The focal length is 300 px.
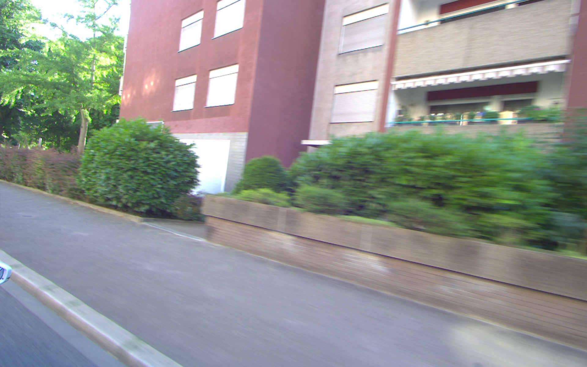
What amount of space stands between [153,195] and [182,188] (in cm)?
83

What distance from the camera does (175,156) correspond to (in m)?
8.15

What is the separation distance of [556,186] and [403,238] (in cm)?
225

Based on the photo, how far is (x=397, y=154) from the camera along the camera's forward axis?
4.65 m

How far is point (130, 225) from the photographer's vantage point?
710 cm

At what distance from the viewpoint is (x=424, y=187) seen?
436cm

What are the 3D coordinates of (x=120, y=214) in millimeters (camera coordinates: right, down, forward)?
(-4570, 562, 7893)

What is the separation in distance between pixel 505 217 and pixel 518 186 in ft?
1.78

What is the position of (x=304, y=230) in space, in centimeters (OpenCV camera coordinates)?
(16, 61, 499)

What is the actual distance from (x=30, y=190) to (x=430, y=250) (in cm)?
1345

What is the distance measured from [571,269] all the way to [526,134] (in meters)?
4.65

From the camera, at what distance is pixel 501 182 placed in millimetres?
3860

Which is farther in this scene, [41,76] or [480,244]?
[41,76]

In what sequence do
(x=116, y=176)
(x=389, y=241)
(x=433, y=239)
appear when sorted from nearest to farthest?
(x=433, y=239), (x=389, y=241), (x=116, y=176)

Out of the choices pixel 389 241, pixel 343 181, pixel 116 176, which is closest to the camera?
pixel 389 241

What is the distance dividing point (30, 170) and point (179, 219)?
6.66 m

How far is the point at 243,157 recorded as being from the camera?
35.4ft

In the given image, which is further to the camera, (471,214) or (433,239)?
(471,214)

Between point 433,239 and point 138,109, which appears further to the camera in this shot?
point 138,109

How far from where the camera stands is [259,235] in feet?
18.1

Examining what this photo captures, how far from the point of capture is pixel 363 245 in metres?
4.47

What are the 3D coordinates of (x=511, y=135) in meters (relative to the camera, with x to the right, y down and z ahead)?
(5.08, -1.28, 7.05)

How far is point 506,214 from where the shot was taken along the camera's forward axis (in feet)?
12.7
